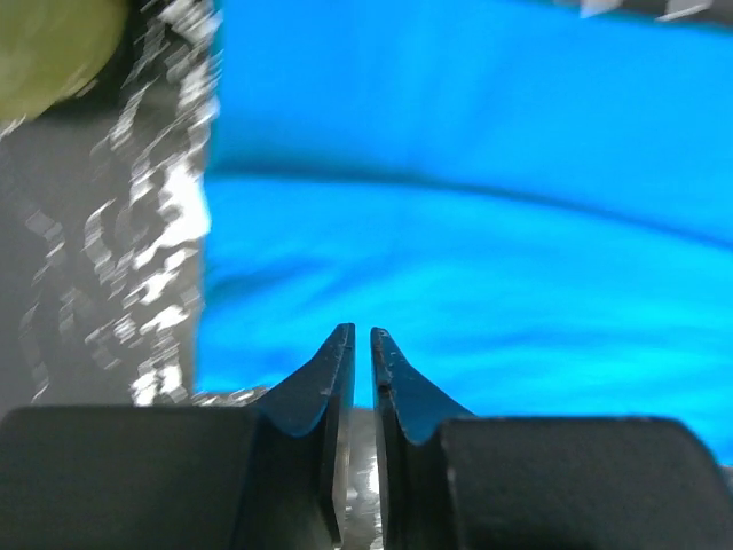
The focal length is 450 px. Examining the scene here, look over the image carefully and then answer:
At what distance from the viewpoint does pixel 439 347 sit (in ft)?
0.78

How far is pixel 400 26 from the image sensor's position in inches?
7.26

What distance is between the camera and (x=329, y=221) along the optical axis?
0.21 metres

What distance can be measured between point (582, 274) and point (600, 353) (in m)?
0.05

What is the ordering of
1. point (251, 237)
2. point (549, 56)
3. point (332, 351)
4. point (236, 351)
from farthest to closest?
point (236, 351) > point (251, 237) > point (549, 56) > point (332, 351)

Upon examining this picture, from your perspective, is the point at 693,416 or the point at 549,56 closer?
the point at 549,56

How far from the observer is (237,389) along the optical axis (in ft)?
0.82

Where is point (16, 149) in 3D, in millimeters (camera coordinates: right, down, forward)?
(-166, -61, 208)

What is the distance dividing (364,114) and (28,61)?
126mm

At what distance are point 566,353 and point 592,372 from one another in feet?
0.07

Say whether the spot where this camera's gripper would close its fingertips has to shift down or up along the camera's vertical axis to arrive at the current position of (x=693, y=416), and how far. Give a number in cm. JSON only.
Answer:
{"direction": "down", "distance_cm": 5.8}

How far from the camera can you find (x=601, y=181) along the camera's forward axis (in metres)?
0.20

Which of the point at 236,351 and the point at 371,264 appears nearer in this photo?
the point at 371,264

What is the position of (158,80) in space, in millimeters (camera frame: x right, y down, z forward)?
(-93, -88, 197)

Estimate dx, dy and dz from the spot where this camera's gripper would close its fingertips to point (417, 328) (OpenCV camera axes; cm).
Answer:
(2.8, 0.6, 8.4)

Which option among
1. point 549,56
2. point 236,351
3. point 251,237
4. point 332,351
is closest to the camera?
point 332,351

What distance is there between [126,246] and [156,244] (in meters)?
0.02

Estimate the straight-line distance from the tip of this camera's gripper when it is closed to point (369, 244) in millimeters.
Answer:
78

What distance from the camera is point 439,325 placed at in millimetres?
233

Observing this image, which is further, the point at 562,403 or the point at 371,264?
the point at 562,403

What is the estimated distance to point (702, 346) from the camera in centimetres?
23.3

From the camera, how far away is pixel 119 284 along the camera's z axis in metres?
0.23

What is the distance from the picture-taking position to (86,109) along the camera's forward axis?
201 mm

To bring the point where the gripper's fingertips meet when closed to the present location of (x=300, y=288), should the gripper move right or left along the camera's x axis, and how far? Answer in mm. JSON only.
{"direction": "left", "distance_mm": 33}

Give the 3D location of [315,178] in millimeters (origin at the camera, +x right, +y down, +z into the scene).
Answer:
(-25, -47, 208)

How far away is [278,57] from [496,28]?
9.2 cm

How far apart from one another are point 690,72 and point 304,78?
16.4 cm
